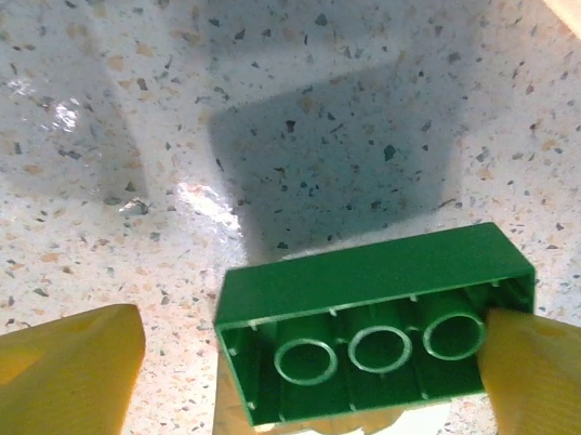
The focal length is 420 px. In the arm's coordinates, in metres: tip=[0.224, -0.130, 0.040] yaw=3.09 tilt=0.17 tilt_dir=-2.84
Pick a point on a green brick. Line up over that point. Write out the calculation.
Green brick: pixel (347, 331)
Going straight down, the gripper lands at: (308, 329)
Error right in the picture ≈ 0.007 m
Error up in the picture ≈ 0.005 m
Picture right, in the arm's axes = (cos(yaw), sin(yaw)) = (cos(3.09), sin(3.09)) = (-0.999, 0.052)
Picture up, in the arm's axes = (-sin(yaw), cos(yaw)) = (-0.052, -0.999)
Move = error right × picture right + error up × picture up = 0.007 × (-0.999, 0.052) + 0.005 × (-0.052, -0.999) = (-0.007, -0.005) m
New position = tip + move = (0.224, -0.130) + (-0.007, -0.005) = (0.217, -0.135) m
Distance to move = √((-0.007)² + (-0.005)²) = 0.009 m
Lined up to begin with (within 0.02 m)? 0.009 < 0.02, so yes
